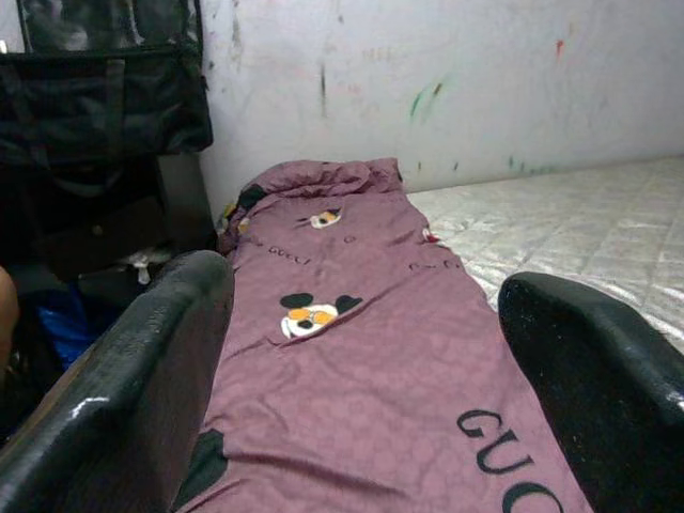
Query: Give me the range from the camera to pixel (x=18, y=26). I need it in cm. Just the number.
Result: 112.3
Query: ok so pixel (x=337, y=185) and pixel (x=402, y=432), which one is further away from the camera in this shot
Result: pixel (x=337, y=185)
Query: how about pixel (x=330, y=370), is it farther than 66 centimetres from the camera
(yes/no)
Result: no
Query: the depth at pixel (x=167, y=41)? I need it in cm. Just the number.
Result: 116.6
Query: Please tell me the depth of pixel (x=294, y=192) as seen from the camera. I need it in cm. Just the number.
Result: 128.0
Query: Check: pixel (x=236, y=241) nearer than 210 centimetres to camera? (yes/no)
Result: yes
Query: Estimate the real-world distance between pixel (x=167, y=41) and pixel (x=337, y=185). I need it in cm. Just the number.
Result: 60.2
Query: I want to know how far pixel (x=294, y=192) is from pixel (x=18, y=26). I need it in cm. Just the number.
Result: 82.2
